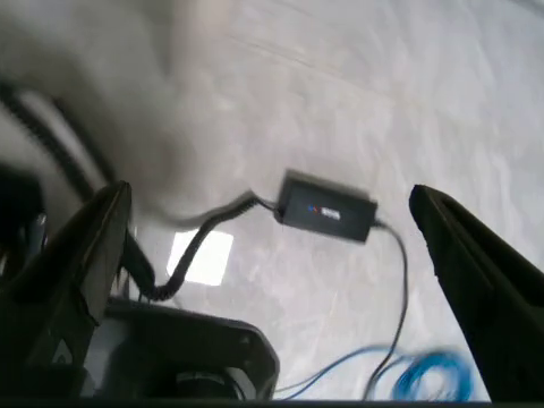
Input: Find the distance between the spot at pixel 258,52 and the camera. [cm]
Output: ~73.0 cm.
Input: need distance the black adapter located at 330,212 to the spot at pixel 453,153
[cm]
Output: ~34.2 cm.
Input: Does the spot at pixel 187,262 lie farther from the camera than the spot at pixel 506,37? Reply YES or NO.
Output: NO.
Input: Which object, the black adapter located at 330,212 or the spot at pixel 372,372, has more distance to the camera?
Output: The spot at pixel 372,372.
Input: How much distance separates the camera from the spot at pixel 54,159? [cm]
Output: ~44.9 cm.
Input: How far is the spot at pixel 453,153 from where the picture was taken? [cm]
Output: ~90.0 cm.
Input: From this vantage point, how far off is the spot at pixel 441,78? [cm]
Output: ~85.9 cm.
